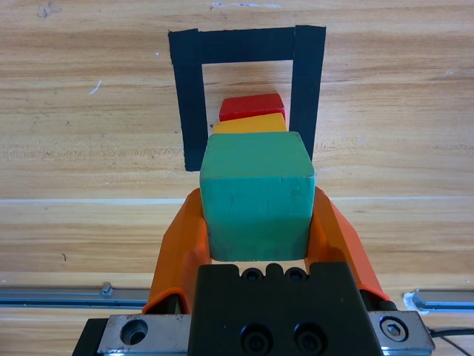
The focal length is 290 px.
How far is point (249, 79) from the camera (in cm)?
20.3
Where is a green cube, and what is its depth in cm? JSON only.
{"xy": [255, 196], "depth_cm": 10.6}
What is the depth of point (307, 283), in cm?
7.4
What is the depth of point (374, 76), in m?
0.199
